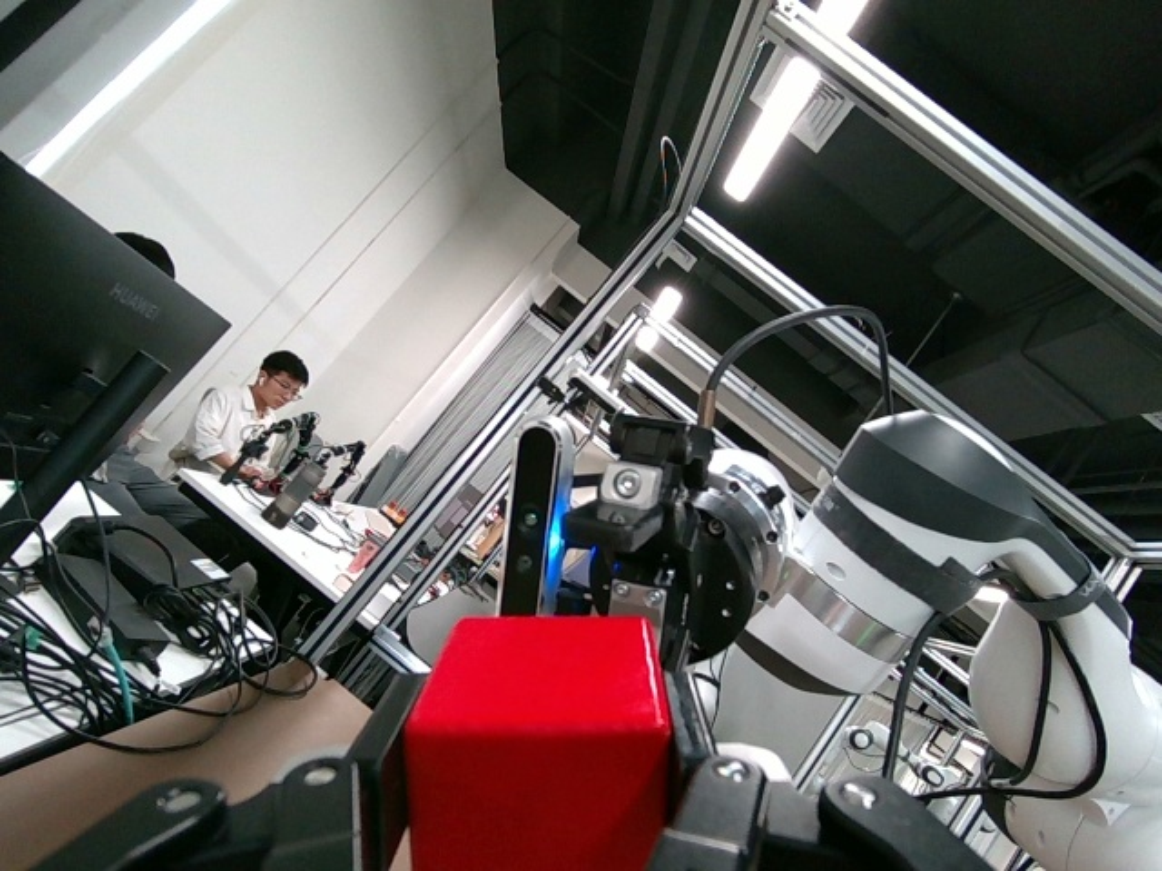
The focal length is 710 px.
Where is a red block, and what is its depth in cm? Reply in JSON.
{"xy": [538, 724], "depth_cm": 12.6}
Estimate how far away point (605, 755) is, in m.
0.125
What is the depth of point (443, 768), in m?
0.126
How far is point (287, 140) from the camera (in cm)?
298.6
